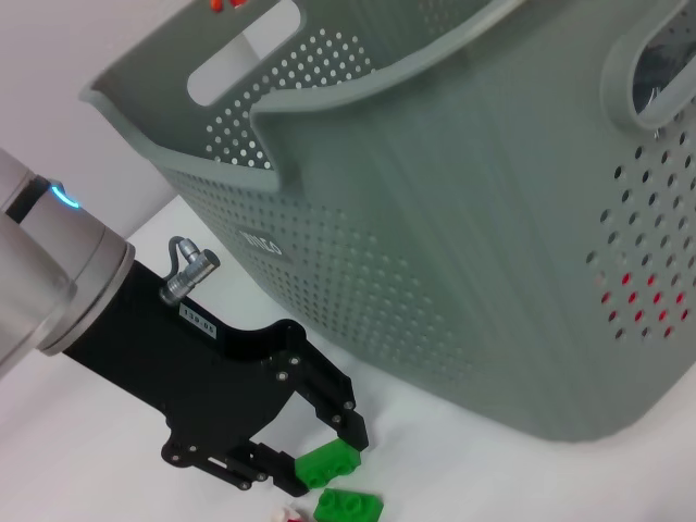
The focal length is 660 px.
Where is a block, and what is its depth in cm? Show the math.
Location: (334, 459)
Edges: (300, 478), (355, 450)
Apparent size = sqrt((355 - 300)**2 + (478 - 450)**2) = 62 px
Real size ~ 3.3 cm
Distance = focal length * real size / apparent size = 660 * 3.3 / 62 = 35.1 cm
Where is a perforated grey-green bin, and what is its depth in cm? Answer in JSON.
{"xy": [470, 211], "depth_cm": 20.1}
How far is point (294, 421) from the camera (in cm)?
39.7
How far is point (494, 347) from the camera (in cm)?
24.8
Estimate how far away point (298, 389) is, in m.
0.306
